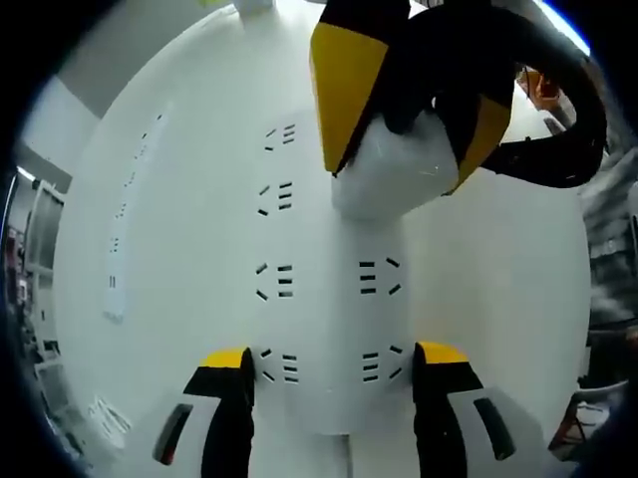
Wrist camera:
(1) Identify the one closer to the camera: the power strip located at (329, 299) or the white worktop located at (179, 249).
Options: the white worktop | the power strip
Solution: the power strip
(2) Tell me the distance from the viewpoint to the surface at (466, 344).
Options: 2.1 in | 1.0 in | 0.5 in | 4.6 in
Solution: 4.6 in
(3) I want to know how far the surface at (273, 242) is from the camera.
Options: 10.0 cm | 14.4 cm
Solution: 10.0 cm
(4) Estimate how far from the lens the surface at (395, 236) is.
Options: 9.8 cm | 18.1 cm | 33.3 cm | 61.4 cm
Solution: 9.8 cm
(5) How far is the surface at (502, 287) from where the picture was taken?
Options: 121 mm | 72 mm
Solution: 121 mm
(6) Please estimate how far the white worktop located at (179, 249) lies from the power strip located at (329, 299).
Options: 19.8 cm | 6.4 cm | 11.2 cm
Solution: 11.2 cm
